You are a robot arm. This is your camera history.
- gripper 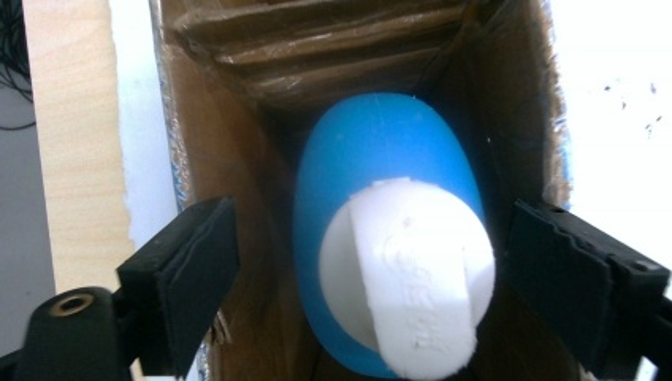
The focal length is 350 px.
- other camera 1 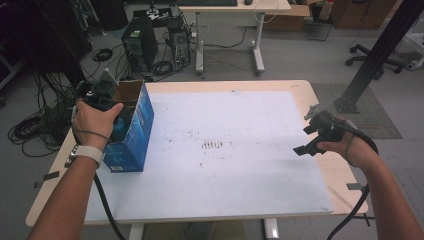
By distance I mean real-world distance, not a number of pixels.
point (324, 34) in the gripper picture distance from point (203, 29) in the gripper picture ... 41 millimeters
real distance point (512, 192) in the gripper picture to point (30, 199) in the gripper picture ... 1293 millimeters
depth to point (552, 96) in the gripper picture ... 87 millimeters
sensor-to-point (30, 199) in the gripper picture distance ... 989 millimeters
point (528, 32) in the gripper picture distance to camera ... 91 millimeters
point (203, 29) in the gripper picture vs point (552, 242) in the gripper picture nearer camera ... point (552, 242) in the gripper picture
